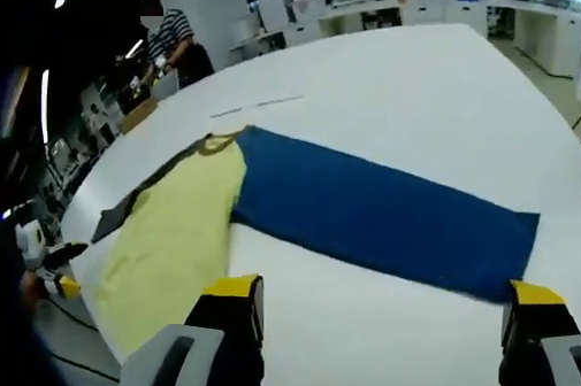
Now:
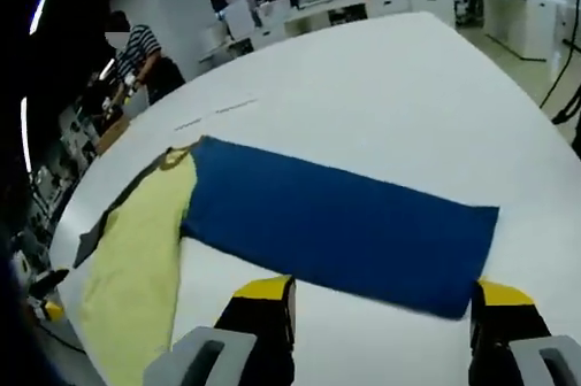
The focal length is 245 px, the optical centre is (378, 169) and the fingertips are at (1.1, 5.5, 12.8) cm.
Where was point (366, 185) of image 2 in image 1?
[416, 184]
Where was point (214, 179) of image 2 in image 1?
[265, 169]
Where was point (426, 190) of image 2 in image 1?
[472, 192]
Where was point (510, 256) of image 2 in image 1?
[543, 262]
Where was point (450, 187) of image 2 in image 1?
[488, 190]
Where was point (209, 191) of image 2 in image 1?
[261, 180]
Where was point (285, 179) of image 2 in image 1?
[338, 173]
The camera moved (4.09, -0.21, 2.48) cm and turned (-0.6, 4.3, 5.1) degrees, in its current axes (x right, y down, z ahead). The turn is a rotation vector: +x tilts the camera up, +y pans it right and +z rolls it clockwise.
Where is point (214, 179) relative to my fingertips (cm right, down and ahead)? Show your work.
Match in image 1: (265, 169)
Lens distortion: too large to triangulate
Estimated depth ~ 26.4 cm
Right of the camera ~ -21.2 cm
Down from the camera ~ 1.3 cm
Offset = (right, down, depth) - fingertips = (-21.2, 1.3, 26.4) - (1.1, 5.5, 12.8) = (-22.3, -4.2, 13.6) cm
If I closed now, would that point be between the fingertips? no
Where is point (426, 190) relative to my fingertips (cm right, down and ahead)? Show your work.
Match in image 1: (472, 192)
Lens distortion: too large to triangulate
Estimated depth ~ 20.3 cm
Right of the camera = (x - centre x) * depth / focal length = (426 - 378) * 20.3 / 245 = 4.0 cm
Down from the camera = (y - centre y) * depth / focal length = (190 - 169) * 20.3 / 245 = 1.7 cm
Offset = (right, down, depth) - fingertips = (4.0, 1.7, 20.3) - (1.1, 5.5, 12.8) = (2.9, -3.8, 7.5) cm
If I closed now, would that point be between the fingertips? no
